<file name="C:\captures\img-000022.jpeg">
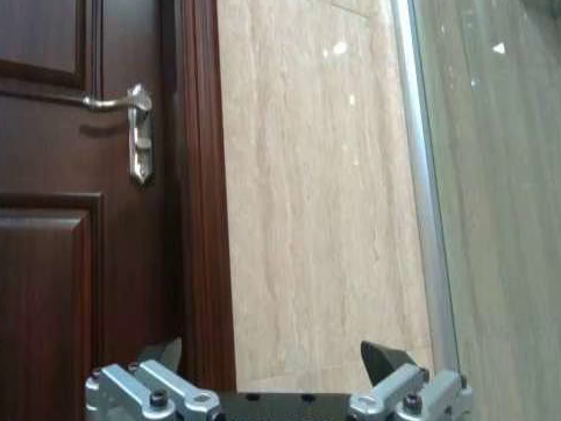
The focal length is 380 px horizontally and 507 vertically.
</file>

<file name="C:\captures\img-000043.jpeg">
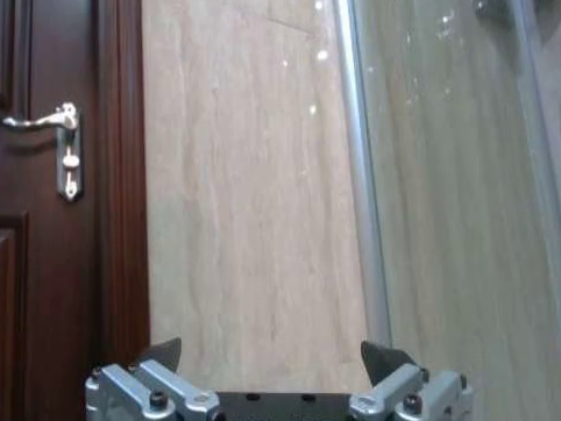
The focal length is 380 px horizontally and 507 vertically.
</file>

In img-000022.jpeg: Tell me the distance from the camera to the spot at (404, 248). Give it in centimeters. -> 83.7 centimeters
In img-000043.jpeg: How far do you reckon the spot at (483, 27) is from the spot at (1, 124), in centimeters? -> 86.1 centimeters
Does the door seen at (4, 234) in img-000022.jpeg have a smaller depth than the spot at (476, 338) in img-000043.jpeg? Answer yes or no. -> Yes
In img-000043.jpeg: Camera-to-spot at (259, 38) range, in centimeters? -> 84.0 centimeters
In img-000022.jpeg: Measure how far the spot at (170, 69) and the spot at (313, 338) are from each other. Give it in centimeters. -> 45.5 centimeters
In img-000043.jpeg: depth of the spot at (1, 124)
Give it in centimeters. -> 63.5 centimeters
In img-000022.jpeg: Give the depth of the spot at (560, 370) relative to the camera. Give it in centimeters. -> 66.8 centimeters
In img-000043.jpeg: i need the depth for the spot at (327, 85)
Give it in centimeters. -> 91.5 centimeters
